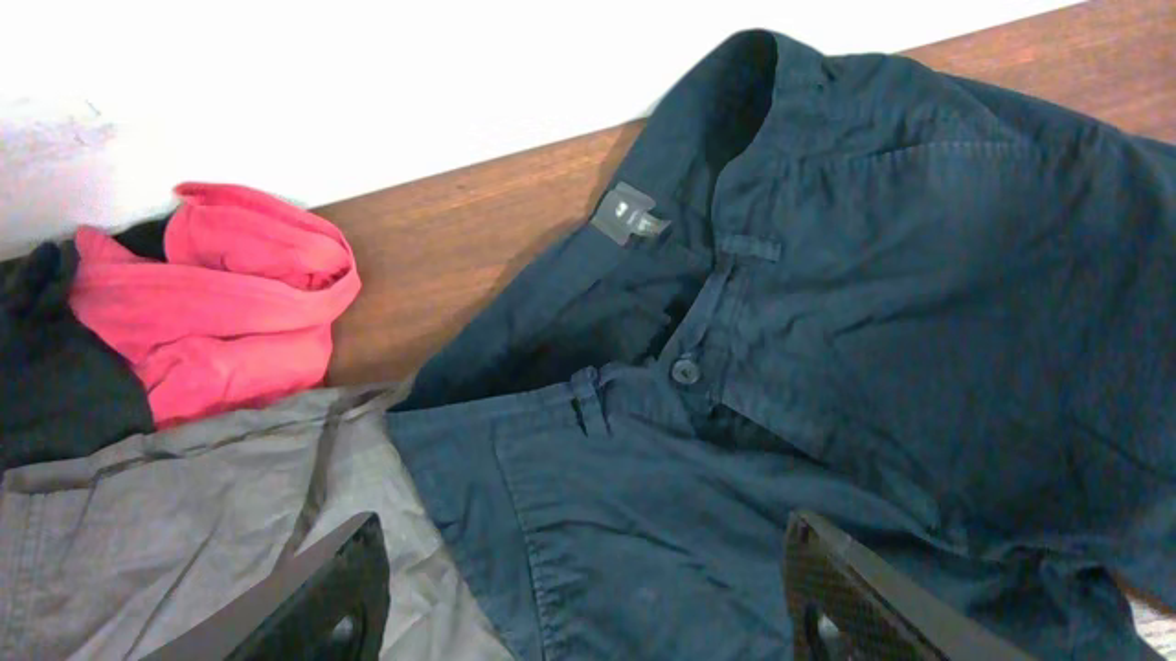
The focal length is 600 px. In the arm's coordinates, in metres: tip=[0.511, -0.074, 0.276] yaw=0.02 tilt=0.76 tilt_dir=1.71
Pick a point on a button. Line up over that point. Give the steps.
Button: pixel (684, 373)
Going straight down, the gripper lands at: (637, 522)
Gap right in the picture ~ 0.030 m
Gap up in the picture ~ 0.087 m
Picture right, in the arm's axes = (cos(yaw), sin(yaw)) = (cos(0.02), sin(0.02)) = (1.000, 0.020)
Picture up, in the arm's axes = (-sin(yaw), cos(yaw)) = (-0.020, 1.000)
Move = gap right * picture right + gap up * picture up = 0.030 * (1.000, 0.020) + 0.087 * (-0.020, 1.000) = (0.028, 0.088) m
Target = tip + move = (0.511, -0.074) + (0.028, 0.088) = (0.539, 0.014) m
Length of the move = sqrt(0.028**2 + 0.088**2) = 0.092 m
Lined up before moving (within 0.02 m)? 0.092 >= 0.02, so no
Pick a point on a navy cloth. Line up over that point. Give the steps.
Navy cloth: pixel (871, 351)
Going straight down, the gripper lands at: (637, 522)
Gap right in the picture ~ 0.145 m
Gap up in the picture ~ 0.101 m
Picture right, in the arm's axes = (cos(yaw), sin(yaw)) = (cos(0.02), sin(0.02)) = (1.000, 0.020)
Picture up, in the arm's axes = (-sin(yaw), cos(yaw)) = (-0.020, 1.000)
Move = gap right * picture right + gap up * picture up = 0.145 * (1.000, 0.020) + 0.101 * (-0.020, 1.000) = (0.143, 0.104) m
Target = tip + move = (0.511, -0.074) + (0.143, 0.104) = (0.654, 0.030) m
Length of the move = sqrt(0.143**2 + 0.104**2) = 0.177 m
Lined up before moving (within 0.02 m)? 0.177 >= 0.02, so no
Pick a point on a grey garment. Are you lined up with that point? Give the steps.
Grey garment: pixel (149, 526)
Going straight down, the gripper lands at: (637, 522)
Gap right in the picture ~ -0.284 m
Gap up in the picture ~ -0.006 m
Picture right, in the arm's axes = (cos(yaw), sin(yaw)) = (cos(0.02), sin(0.02)) = (1.000, 0.020)
Picture up, in the arm's axes = (-sin(yaw), cos(yaw)) = (-0.020, 1.000)
Move = gap right * picture right + gap up * picture up = -0.284 * (1.000, 0.020) + (-0.006) * (-0.020, 1.000) = (-0.284, -0.012) m
Target = tip + move = (0.511, -0.074) + (-0.284, -0.012) = (0.227, -0.086) m
Length of the move = sqrt((-0.284)**2 + (-0.012)**2) = 0.284 m
Lined up (within 0.02 m)? 0.284 >= 0.02, so no
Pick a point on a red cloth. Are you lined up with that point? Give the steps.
Red cloth: pixel (214, 318)
Going straight down, the gripper lands at: (637, 522)
Gap right in the picture ~ -0.279 m
Gap up in the picture ~ 0.126 m
Picture right, in the arm's axes = (cos(yaw), sin(yaw)) = (cos(0.02), sin(0.02)) = (1.000, 0.020)
Picture up, in the arm's axes = (-sin(yaw), cos(yaw)) = (-0.020, 1.000)
Move = gap right * picture right + gap up * picture up = -0.279 * (1.000, 0.020) + 0.126 * (-0.020, 1.000) = (-0.282, 0.120) m
Target = tip + move = (0.511, -0.074) + (-0.282, 0.120) = (0.229, 0.046) m
Length of the move = sqrt((-0.282)**2 + 0.120**2) = 0.306 m
Lined up (within 0.02 m)? 0.306 >= 0.02, so no
